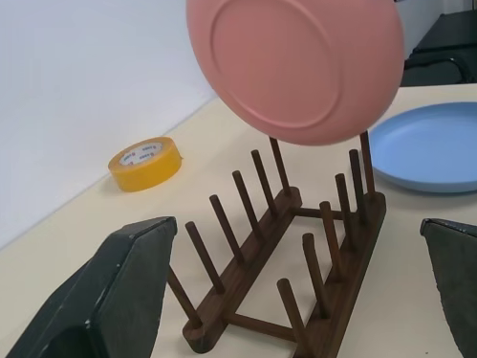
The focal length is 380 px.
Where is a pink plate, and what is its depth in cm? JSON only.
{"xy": [298, 45], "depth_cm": 24.2}
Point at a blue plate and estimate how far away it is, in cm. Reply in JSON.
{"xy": [455, 147], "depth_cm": 43.5}
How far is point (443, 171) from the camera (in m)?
0.40
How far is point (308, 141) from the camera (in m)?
0.31
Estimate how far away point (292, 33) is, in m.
0.24
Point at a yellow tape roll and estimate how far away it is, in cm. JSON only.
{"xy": [147, 163], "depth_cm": 56.1}
